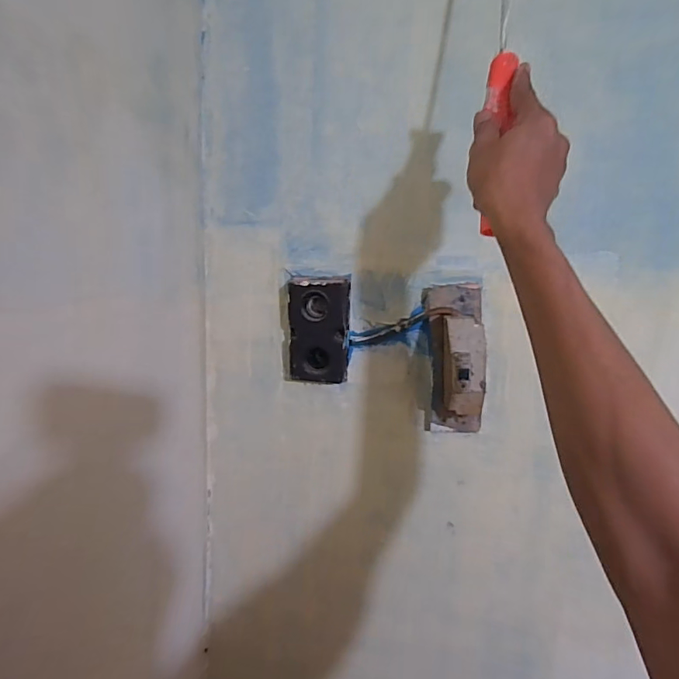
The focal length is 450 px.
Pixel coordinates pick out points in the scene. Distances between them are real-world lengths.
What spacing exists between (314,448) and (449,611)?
0.298m

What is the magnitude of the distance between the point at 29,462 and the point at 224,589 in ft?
1.517

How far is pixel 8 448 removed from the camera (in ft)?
1.097

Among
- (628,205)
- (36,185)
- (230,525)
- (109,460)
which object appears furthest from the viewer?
(230,525)

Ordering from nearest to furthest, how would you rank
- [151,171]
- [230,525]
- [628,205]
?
[151,171], [628,205], [230,525]

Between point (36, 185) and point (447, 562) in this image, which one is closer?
point (36, 185)

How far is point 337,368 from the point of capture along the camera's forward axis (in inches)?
23.60

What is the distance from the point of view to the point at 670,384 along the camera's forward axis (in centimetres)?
59.4

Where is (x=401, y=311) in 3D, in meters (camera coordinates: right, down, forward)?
(0.080, -0.037, 0.601)

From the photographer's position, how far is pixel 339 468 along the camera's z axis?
649 mm

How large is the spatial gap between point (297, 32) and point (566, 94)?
333mm

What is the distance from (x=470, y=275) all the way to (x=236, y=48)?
42.1 centimetres

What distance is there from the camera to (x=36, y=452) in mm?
361

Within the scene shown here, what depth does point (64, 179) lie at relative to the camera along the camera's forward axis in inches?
14.53

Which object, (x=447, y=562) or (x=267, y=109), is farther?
(x=447, y=562)

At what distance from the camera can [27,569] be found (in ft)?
1.186

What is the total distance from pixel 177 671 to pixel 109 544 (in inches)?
11.89

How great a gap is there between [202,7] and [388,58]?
9.93 inches

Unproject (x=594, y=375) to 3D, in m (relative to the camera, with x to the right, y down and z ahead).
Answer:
(0.160, 0.022, 0.297)

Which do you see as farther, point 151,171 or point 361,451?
point 361,451

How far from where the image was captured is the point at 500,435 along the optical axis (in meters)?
0.606

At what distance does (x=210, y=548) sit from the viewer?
0.705 m

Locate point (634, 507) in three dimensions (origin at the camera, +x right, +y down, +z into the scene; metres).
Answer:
(0.169, 0.096, 0.273)
